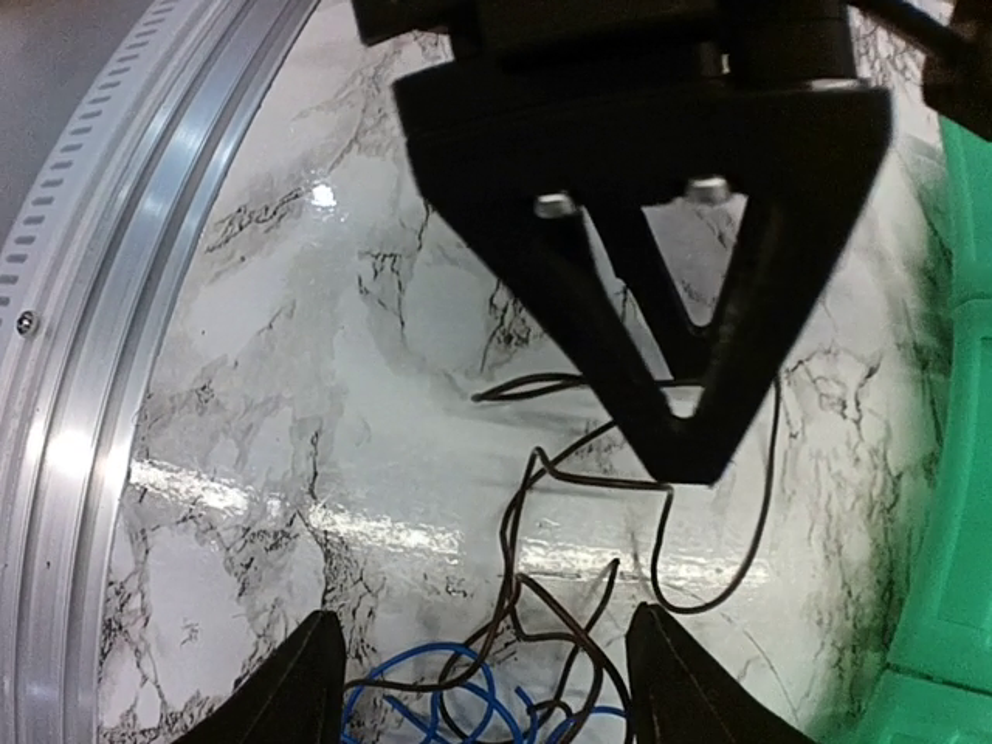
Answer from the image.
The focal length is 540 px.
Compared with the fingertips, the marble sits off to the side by 48 mm to the left.
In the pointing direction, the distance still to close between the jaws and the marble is 60 mm.
